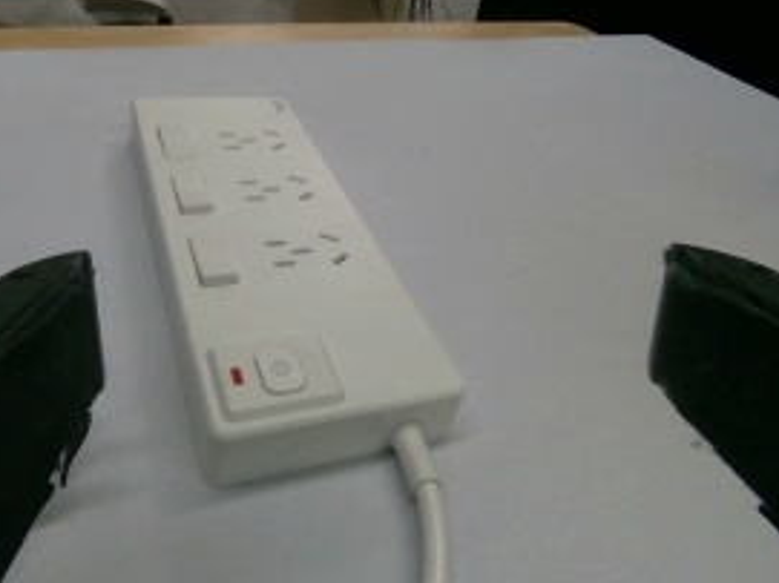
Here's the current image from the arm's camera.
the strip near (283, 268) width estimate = 87 millimeters.
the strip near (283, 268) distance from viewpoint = 239 millimeters.
